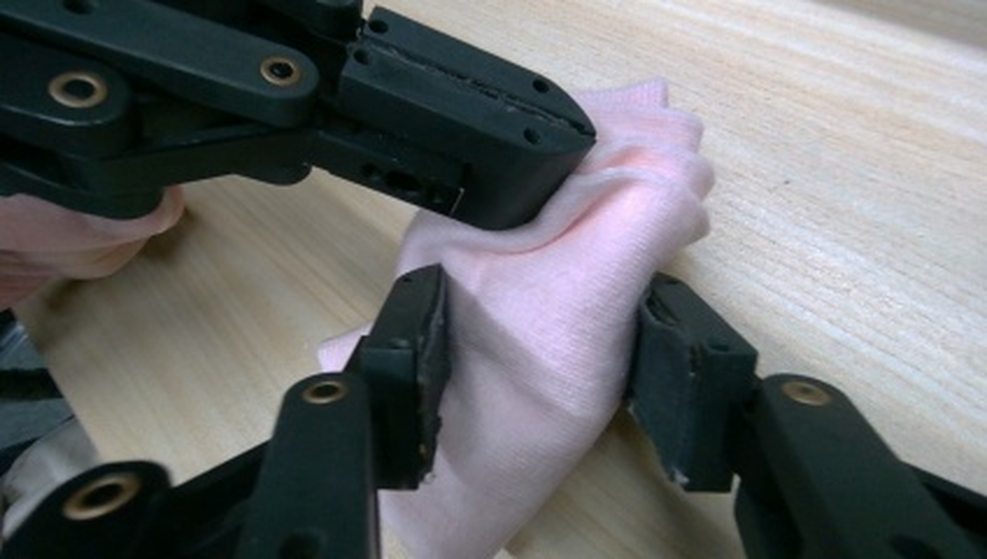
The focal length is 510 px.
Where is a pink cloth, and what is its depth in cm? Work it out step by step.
Location: (550, 278)
Endpoints: (404, 250), (628, 364)
Apparent size = sqrt((628 - 404)^2 + (364 - 250)^2) = 251 px
Actual size ≈ 4.5 cm
Distance from the camera = focal length * actual size / apparent size = 510 * 4.5 / 251 = 9.1 cm
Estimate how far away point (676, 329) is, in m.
0.070
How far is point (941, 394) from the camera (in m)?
0.094
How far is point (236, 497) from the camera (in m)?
0.060
